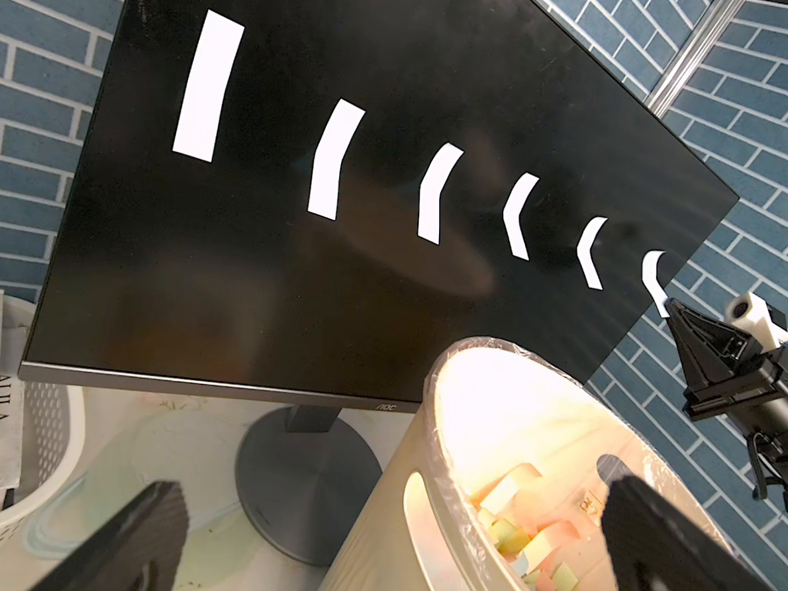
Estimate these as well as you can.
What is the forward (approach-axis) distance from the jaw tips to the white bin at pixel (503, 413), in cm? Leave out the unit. 24.2
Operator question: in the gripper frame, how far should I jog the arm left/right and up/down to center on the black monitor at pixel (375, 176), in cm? left by 1.4; down by 2.4
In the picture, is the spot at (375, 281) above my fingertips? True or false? true
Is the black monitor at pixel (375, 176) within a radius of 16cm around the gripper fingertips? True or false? false
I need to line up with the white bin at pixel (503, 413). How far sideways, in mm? right by 103
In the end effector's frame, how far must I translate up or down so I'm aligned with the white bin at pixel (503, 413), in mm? down by 243
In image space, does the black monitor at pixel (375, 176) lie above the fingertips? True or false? true
